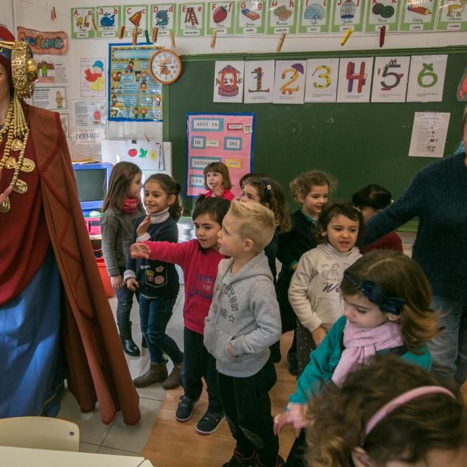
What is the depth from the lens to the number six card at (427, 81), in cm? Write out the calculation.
Opposite edges: (426, 55), (426, 102)
Physical size across the line of sight ≈ 33.9 cm
Apparent size = 102 - 55 = 47 px
Focal length ≈ 460 px
Distance from the camera = focal length × physical size / apparent size = 460 × 33.9 / 47 = 331.8 cm
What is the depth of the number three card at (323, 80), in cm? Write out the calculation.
Opposite edges: (321, 58), (321, 103)
Physical size across the line of sight ≈ 33.5 cm
Apparent size = 103 - 58 = 45 px
Distance from the camera = focal length × physical size / apparent size = 460 × 33.5 / 45 = 342.4 cm
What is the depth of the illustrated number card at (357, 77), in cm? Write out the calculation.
Opposite edges: (355, 57), (355, 102)
Physical size across the line of sight ≈ 33.4 cm
Apparent size = 102 - 57 = 45 px
Distance from the camera = focal length × physical size / apparent size = 460 × 33.4 / 45 = 341.4 cm
